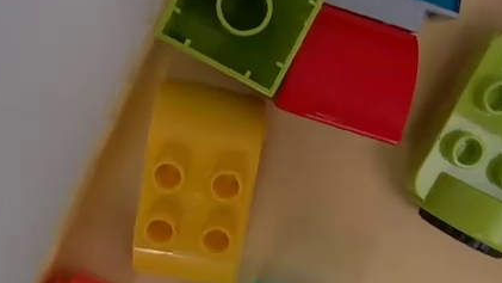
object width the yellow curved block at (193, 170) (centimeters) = 3.1
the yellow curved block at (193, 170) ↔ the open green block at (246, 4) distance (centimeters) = 4.7
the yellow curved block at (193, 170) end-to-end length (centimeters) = 5.9
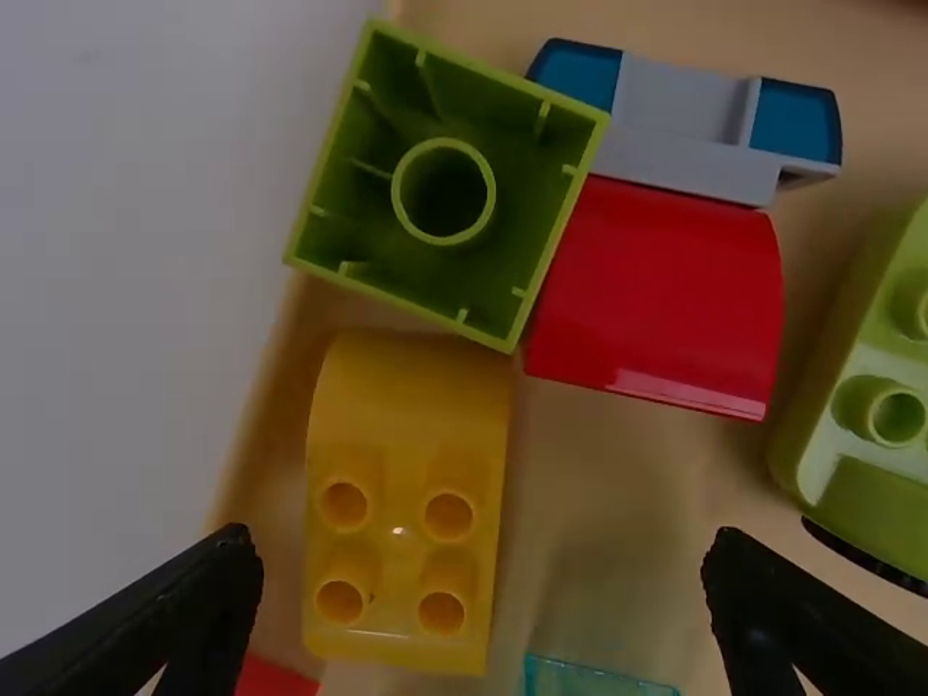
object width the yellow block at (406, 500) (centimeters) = 3.1
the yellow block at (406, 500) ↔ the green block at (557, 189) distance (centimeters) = 5.3
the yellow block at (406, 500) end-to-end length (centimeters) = 5.7
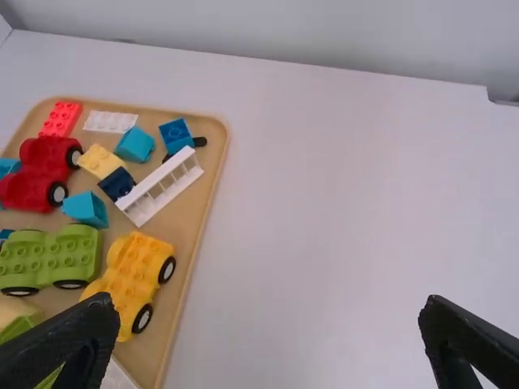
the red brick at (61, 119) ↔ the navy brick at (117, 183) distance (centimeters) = 15.4
